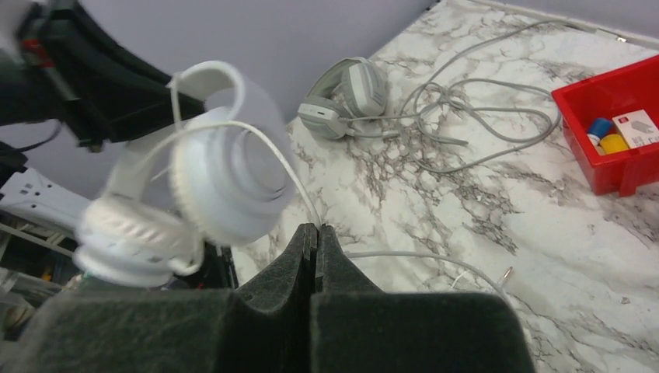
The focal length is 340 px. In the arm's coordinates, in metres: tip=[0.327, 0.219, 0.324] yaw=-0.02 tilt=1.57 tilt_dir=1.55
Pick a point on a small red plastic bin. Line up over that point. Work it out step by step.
Small red plastic bin: pixel (618, 92)
Where the gripper would land: (462, 368)
Gap right in the picture ≈ 0.253 m
Gap up in the picture ≈ 0.253 m
Picture right, in the arm's axes = (cos(yaw), sin(yaw)) = (cos(-0.02), sin(-0.02)) = (1.000, -0.020)
Picture up, in the arm's axes = (-sin(yaw), cos(yaw)) = (0.020, 1.000)
Move = gap right × picture right + gap up × picture up = 0.253 × (1.000, -0.020) + 0.253 × (0.020, 1.000) = (0.258, 0.248) m
Goal = tip + move = (0.327, 0.219) + (0.258, 0.248) = (0.585, 0.467) m
Length of the move = √(0.258² + 0.248²) = 0.358 m
Lined up already (within 0.02 m)? 0.358 ≥ 0.02, so no
